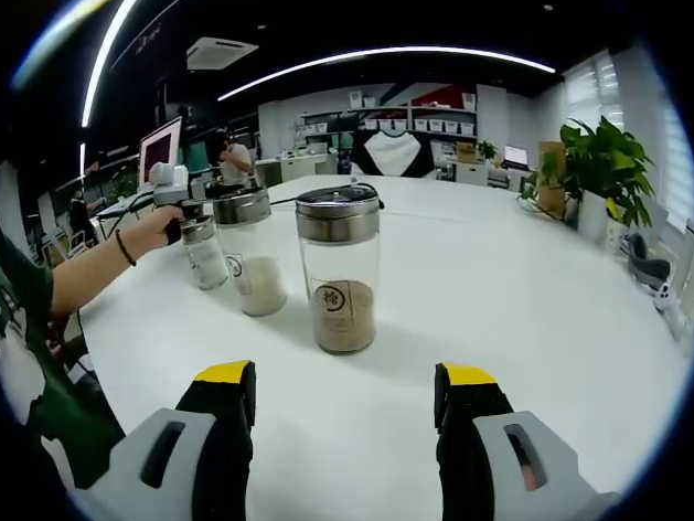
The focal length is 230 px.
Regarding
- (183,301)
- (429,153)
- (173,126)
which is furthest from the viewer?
(429,153)

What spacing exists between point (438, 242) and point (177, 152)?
2.673ft

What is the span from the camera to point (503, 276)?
26.4cm

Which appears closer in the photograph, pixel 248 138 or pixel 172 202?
pixel 172 202

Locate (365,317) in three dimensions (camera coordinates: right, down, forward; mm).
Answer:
(14, 42, 167)

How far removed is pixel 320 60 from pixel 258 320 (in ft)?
14.394

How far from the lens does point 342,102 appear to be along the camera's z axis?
4.436 m

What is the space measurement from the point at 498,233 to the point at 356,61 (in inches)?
205.61

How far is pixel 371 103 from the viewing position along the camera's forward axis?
4.225m

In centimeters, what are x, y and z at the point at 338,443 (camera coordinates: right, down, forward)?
(-0.5, 11.3, 11.1)

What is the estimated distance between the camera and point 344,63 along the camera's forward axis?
3724 mm

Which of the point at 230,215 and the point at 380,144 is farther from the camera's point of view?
the point at 380,144

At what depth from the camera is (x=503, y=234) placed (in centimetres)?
39.5

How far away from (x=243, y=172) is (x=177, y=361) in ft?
7.403

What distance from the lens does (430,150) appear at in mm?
1126

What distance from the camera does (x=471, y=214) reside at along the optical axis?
1.671ft

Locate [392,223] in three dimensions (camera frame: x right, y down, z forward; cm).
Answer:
(8.9, -7.3, 45.1)

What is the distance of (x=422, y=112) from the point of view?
3868mm

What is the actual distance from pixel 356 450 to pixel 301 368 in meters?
0.080

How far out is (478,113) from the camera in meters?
3.424

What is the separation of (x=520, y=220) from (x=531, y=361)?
19.18 inches

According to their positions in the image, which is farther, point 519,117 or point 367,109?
point 367,109

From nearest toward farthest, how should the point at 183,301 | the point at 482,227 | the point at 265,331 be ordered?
the point at 265,331 < the point at 183,301 < the point at 482,227
